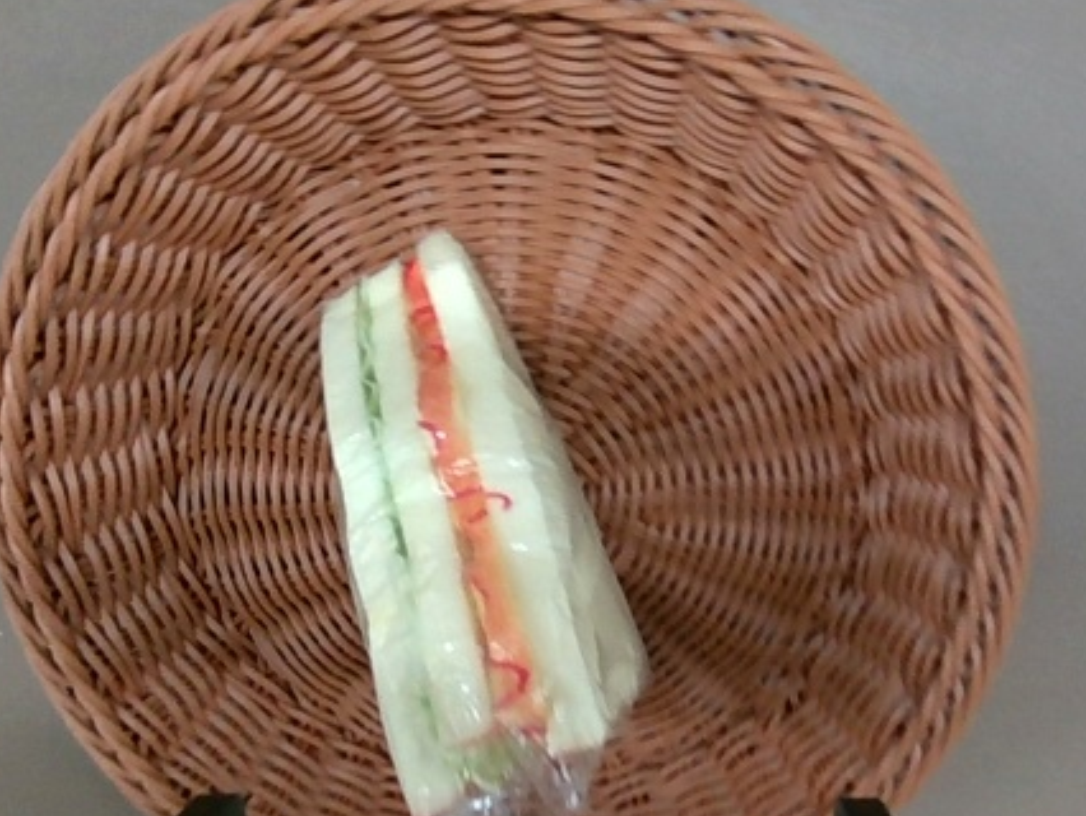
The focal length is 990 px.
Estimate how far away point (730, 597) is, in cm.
32.2
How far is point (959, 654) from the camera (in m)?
0.28
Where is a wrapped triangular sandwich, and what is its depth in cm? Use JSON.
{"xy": [467, 554], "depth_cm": 22.6}
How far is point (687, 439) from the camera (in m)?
0.30
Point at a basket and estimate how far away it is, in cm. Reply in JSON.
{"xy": [822, 383], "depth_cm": 30.4}
